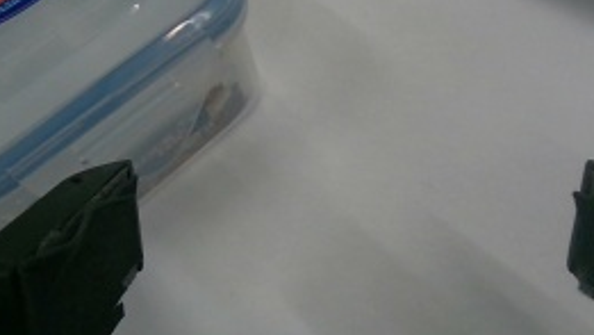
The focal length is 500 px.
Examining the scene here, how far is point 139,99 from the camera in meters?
0.111

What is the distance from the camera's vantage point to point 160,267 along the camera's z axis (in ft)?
0.467

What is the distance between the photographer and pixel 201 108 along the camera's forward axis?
136mm

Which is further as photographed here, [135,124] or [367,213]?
[367,213]

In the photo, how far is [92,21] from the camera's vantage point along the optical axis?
11.8 centimetres

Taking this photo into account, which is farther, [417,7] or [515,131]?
[417,7]

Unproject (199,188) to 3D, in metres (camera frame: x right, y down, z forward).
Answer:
(-0.030, 0.006, 0.152)

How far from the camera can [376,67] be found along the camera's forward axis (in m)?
0.162

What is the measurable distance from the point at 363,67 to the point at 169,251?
3.31 inches

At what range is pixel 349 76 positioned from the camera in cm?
16.2

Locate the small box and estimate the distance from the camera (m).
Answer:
(35,28), 0.119 m

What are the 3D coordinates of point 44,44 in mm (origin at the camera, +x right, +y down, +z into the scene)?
(-59, -29, 117)

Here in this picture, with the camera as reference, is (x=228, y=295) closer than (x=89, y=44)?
No

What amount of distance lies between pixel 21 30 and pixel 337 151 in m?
0.089

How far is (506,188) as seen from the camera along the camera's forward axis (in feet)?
0.446

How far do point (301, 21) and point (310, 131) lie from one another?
0.151ft

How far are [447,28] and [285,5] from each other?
0.192ft

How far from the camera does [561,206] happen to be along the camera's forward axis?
13.1 centimetres
